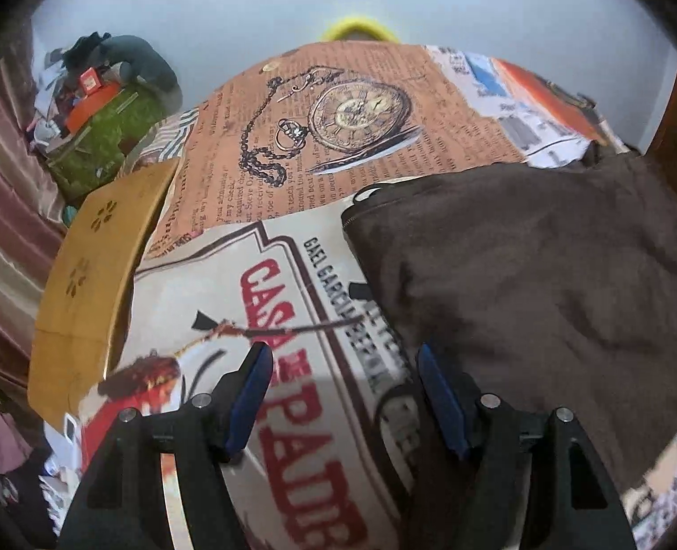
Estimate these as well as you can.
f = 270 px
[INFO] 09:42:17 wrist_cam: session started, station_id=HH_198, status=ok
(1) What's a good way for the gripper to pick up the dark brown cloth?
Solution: Pinch a loose edge and lift gently
(2) From where this photo was taken, how far away is point 325,433, in millimeters?
Solution: 136
(3) In this picture, how far from the camera is point 192,406, in millimeters?
Solution: 71
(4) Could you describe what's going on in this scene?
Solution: A two-fingered black gripper with blue inner pads hovers over a surface covered in fabric printed like posters and newspaper. A dark brown piece of cloth lies on the right, and a yellowish wooden panel with flower-like marks stands on the left. Behind them are a pale wall, a shiny curtain and a cluttered pile of things on something green.
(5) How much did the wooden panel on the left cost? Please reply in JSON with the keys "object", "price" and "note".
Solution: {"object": "wooden panel", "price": null, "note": "The price can't be told from the photo."}
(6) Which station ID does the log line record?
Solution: HH_198
